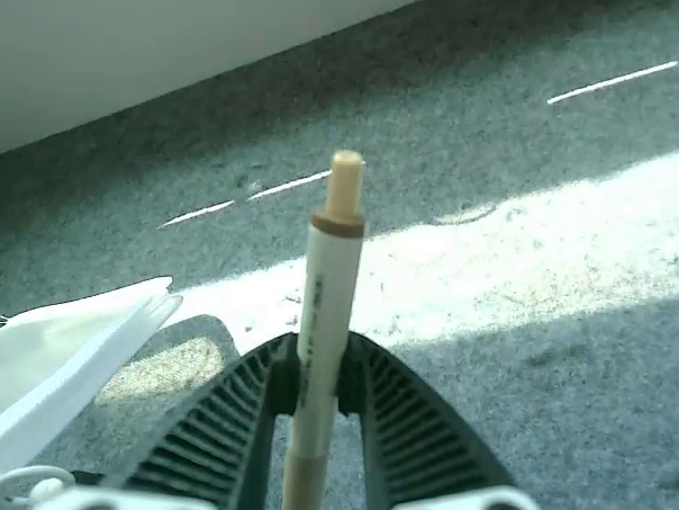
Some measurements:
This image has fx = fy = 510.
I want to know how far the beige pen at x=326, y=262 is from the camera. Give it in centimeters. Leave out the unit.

11.1

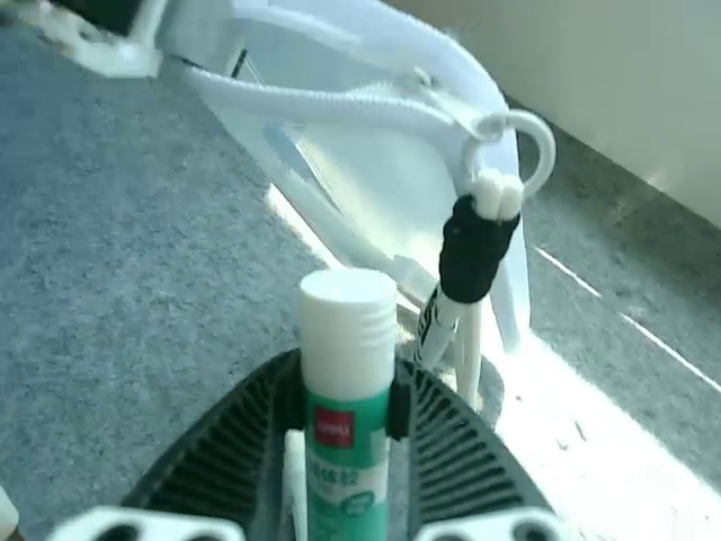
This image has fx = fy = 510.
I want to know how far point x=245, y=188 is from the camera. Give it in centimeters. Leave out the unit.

36.3

